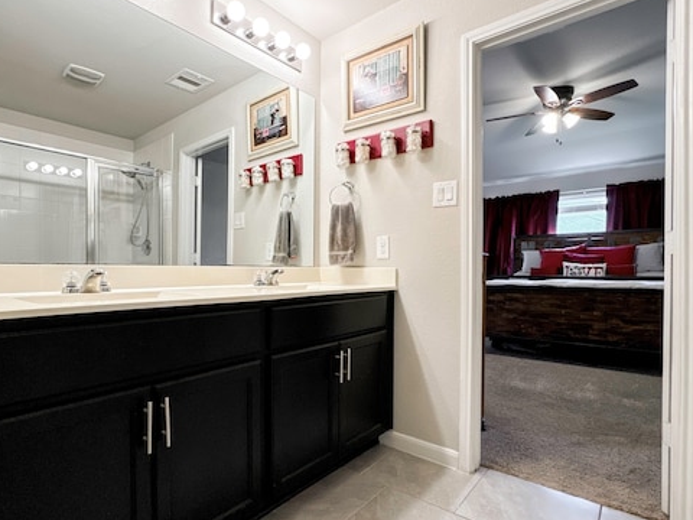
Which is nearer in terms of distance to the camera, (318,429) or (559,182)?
(318,429)

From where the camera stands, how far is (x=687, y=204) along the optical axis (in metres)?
1.34

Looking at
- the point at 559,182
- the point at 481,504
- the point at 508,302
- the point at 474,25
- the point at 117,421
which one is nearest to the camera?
the point at 117,421

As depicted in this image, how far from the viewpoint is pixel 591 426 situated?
90.1 inches

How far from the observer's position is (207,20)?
182cm

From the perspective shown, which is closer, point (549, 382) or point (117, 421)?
point (117, 421)

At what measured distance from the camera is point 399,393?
2.00 metres

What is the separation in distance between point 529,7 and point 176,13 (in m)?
1.47

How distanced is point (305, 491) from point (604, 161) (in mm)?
6287

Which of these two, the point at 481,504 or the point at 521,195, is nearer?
the point at 481,504

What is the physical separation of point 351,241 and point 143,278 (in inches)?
40.5

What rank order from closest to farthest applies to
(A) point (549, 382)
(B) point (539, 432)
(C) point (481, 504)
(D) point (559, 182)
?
(C) point (481, 504)
(B) point (539, 432)
(A) point (549, 382)
(D) point (559, 182)

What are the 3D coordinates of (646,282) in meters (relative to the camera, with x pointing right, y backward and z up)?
(2.86, -3.94, -0.22)

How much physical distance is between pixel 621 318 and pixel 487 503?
3040mm

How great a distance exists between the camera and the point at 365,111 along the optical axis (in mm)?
2137

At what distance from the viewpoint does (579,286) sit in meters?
4.02

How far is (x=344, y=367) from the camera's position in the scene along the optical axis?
65.6 inches

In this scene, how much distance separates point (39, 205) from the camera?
132 centimetres

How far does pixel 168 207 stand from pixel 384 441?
1.57 m

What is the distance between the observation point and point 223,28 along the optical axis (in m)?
1.88

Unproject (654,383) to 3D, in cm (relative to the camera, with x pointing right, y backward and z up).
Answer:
(240, -318, -97)

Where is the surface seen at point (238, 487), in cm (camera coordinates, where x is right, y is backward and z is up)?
(-35, -120, -73)

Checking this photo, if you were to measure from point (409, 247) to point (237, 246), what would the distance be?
2.87 ft
